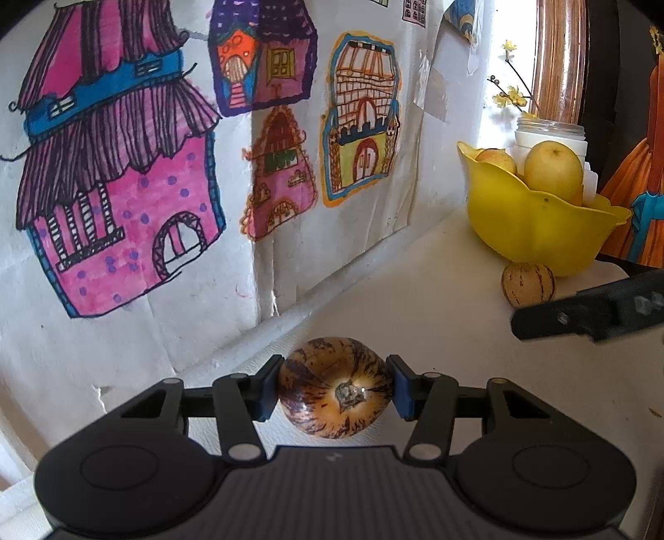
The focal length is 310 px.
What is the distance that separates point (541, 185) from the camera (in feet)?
0.665

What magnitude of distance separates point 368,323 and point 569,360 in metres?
0.168

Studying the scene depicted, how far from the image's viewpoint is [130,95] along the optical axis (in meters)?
0.067

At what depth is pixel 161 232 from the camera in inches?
3.91

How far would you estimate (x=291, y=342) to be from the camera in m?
0.188

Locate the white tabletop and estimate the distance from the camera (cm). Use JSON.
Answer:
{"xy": [415, 315], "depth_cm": 22.2}

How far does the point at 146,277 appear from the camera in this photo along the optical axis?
0.329 feet

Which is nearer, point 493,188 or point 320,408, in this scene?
point 320,408

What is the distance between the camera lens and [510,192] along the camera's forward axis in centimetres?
23.8

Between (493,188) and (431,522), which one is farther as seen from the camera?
(493,188)

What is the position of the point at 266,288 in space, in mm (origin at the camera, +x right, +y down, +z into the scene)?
(-34, 0, 151)

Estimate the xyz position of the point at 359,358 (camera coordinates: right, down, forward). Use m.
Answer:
(0.010, 0.029, 0.126)

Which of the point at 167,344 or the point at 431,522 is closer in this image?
the point at 431,522

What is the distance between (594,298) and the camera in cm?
10.2

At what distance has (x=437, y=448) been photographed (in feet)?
0.199

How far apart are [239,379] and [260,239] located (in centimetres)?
6.4

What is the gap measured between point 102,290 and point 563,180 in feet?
0.977

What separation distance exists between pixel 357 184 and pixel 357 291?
8.7 centimetres

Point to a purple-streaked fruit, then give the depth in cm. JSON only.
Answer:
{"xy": [335, 394], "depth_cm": 11.8}
